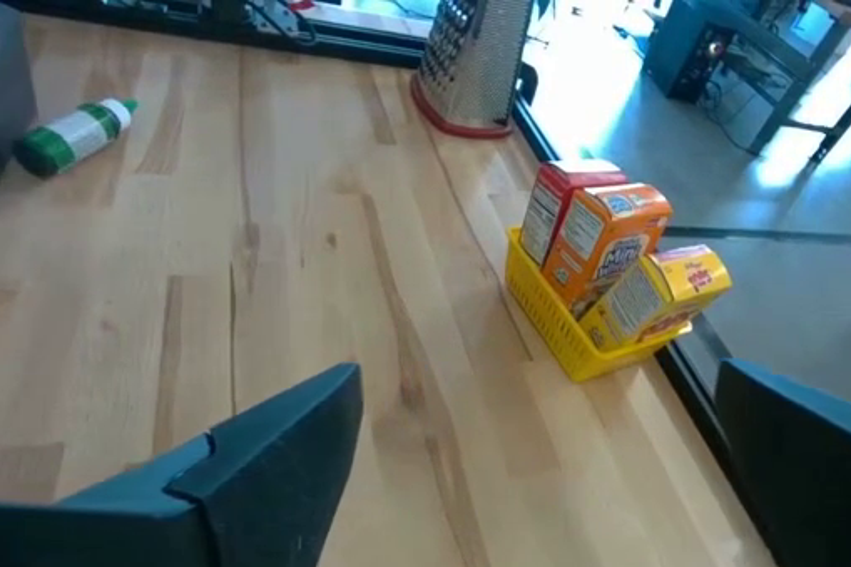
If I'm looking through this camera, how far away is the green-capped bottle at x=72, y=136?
17.7 inches
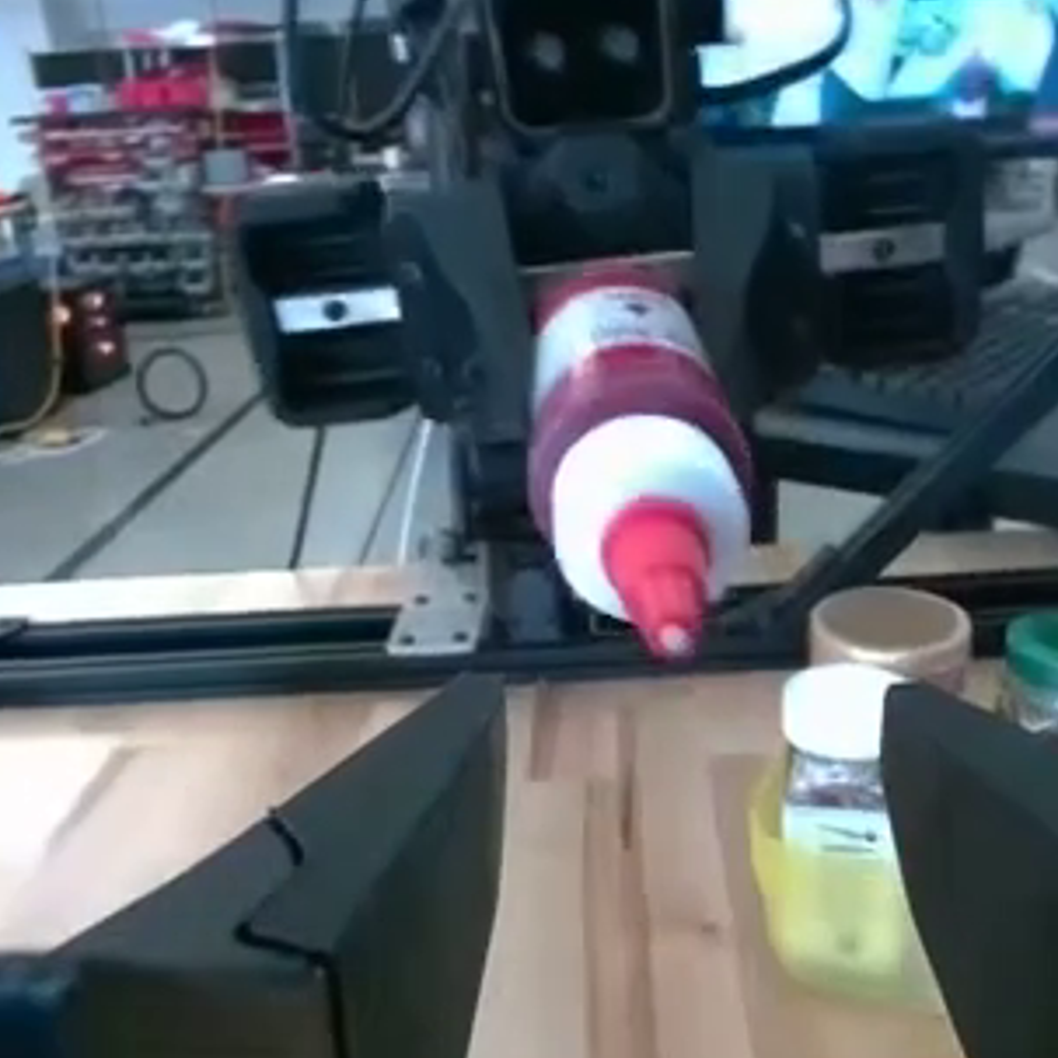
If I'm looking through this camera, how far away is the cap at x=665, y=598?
5.7 inches
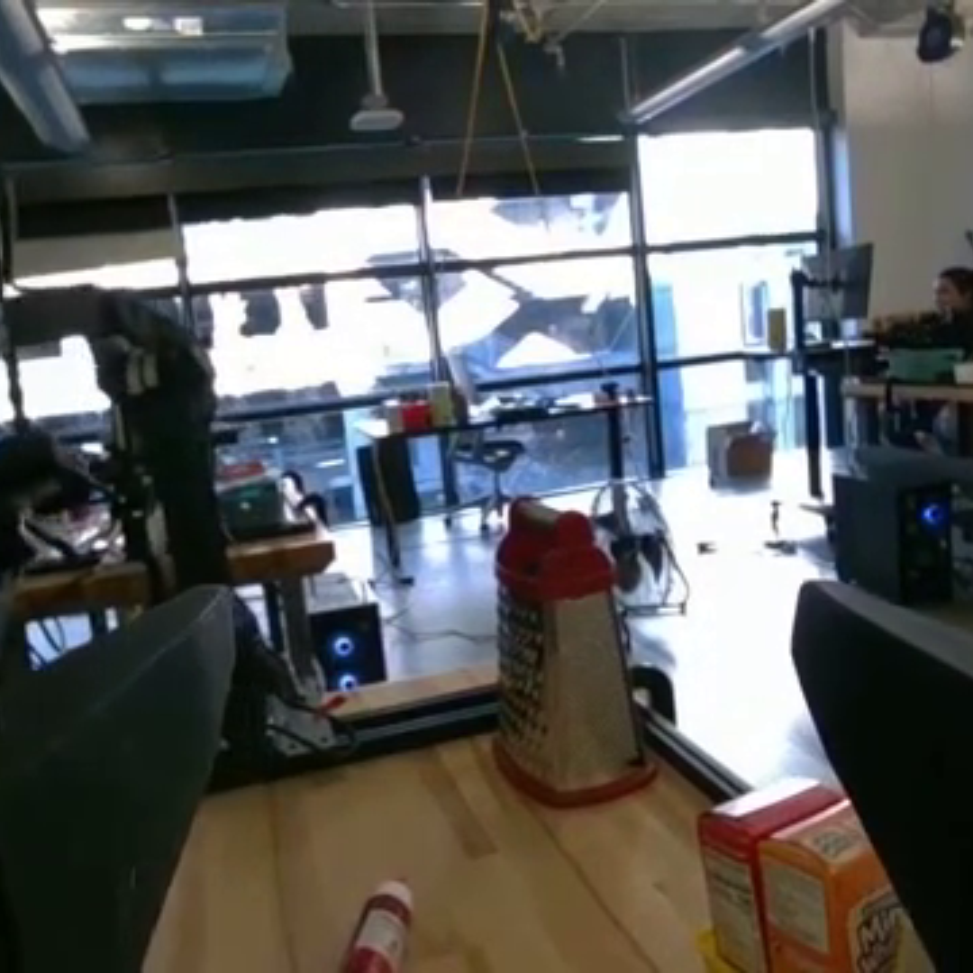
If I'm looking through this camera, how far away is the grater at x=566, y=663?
28.7 inches
